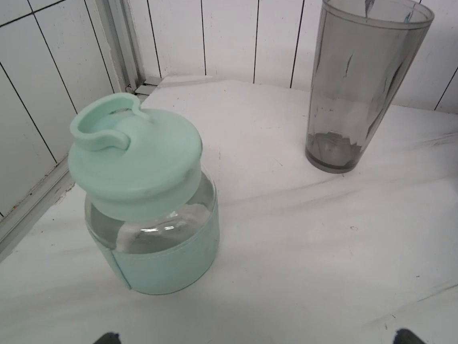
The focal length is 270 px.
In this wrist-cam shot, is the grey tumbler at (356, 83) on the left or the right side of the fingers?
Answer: Right.
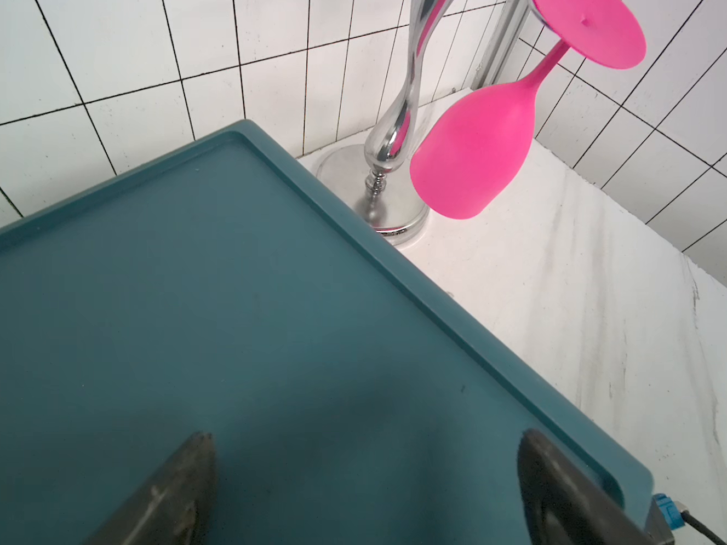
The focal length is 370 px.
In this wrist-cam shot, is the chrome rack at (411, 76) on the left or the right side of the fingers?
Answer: Right.
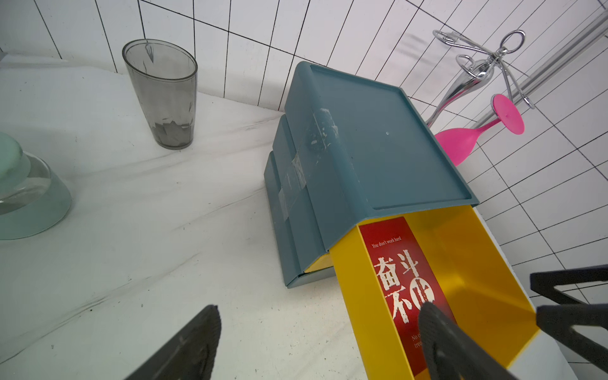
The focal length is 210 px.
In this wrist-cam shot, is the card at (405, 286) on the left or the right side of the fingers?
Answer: Right.
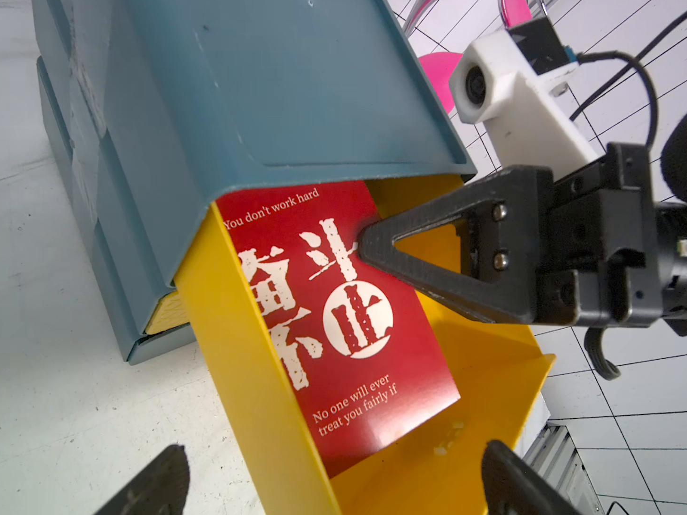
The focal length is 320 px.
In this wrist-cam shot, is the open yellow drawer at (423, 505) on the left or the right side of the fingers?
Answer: Right.
